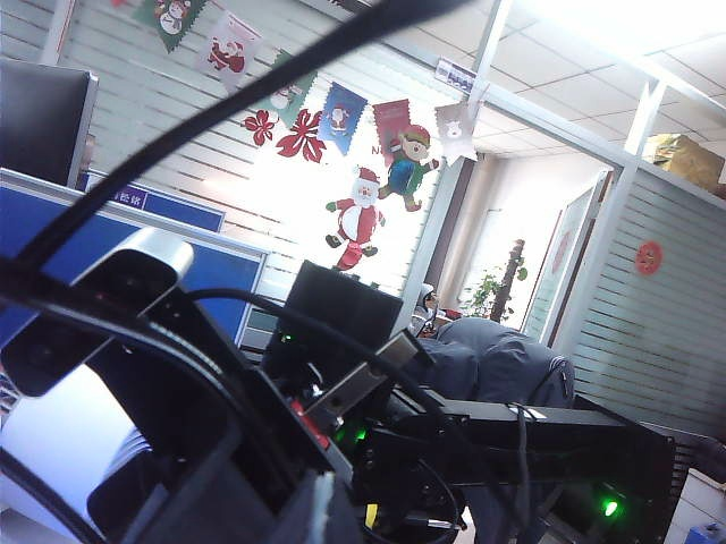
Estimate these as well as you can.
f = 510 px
Q: How much distance separates the camera from the surface at 264,485? A rough figure will do. Spell it out.
A: Seventeen centimetres
Q: What distance is the surface at 101,152 from the camera at? A rough figure will do. Spell it out.
A: One hundred sixty-one centimetres
Q: Is distance camera to the surface at 418,156 smaller than 300 centimetres?
A: Yes
Q: Checking: how far is the surface at 508,96 from my camera right now? A rough figure will do. Spell it out.
A: One hundred ninety-six centimetres
Q: Need depth of the surface at 685,458 from the camera. A rough figure will do. Spell it out.
A: Two hundred fifty-one centimetres
